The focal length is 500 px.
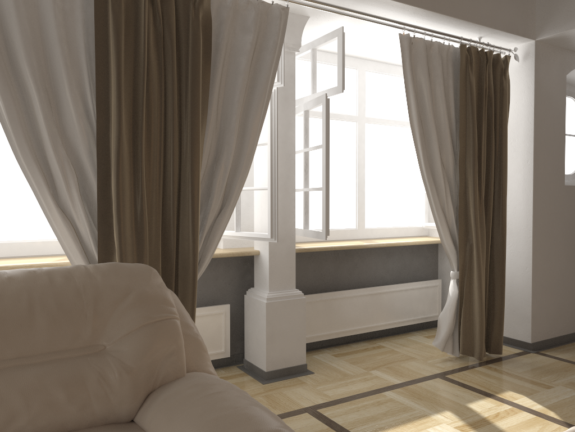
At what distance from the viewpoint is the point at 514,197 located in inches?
150

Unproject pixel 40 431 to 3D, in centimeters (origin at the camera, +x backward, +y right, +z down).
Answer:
(-139, -69, 60)

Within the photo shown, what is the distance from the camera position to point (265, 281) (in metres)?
3.20

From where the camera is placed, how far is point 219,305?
3.28 m

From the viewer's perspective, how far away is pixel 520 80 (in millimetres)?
3766

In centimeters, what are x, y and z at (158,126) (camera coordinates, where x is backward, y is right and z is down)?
(-237, -61, -42)

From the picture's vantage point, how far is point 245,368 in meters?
3.34

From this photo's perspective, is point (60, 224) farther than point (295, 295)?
No

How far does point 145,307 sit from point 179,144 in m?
1.02

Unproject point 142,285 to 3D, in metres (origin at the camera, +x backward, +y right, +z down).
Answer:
(-1.70, -0.50, 0.24)

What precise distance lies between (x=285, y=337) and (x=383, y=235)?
1508mm

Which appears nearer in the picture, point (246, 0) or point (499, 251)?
point (246, 0)

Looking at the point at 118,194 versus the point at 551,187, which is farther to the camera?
the point at 551,187

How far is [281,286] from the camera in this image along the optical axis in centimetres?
321

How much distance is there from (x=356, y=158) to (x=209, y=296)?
1.68 metres

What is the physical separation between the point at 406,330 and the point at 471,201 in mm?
1416

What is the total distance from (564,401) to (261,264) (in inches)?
75.3

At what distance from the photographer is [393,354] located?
3.65 metres

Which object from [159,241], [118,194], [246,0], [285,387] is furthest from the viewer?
[285,387]

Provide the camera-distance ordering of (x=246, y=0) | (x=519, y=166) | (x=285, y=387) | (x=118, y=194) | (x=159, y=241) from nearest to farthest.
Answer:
(x=118, y=194), (x=159, y=241), (x=246, y=0), (x=285, y=387), (x=519, y=166)

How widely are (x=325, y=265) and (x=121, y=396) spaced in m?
2.48

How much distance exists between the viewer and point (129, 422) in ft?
5.07

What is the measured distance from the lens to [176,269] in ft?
8.02
